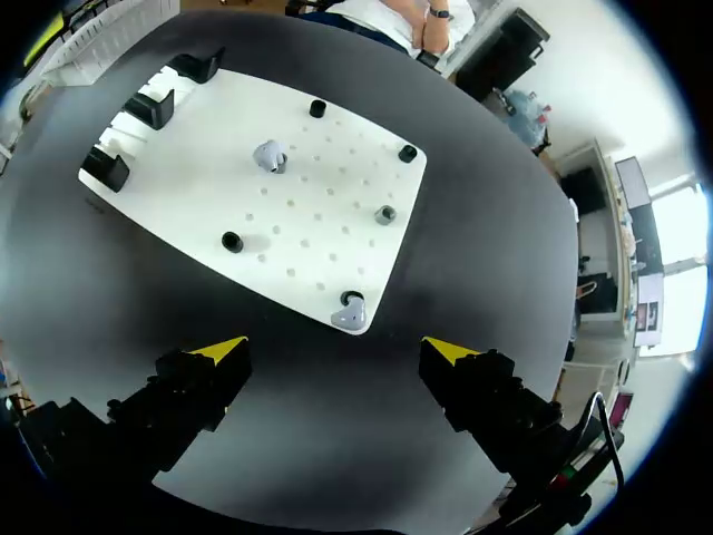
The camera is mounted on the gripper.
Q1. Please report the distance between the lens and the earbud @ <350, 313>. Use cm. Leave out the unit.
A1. 11.7

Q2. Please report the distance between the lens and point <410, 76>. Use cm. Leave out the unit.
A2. 21.3

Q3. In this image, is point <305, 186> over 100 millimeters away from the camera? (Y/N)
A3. Y

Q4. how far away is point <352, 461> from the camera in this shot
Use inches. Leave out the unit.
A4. 5.3

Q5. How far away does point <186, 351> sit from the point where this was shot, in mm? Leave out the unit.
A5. 121

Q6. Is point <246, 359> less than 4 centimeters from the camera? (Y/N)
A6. N

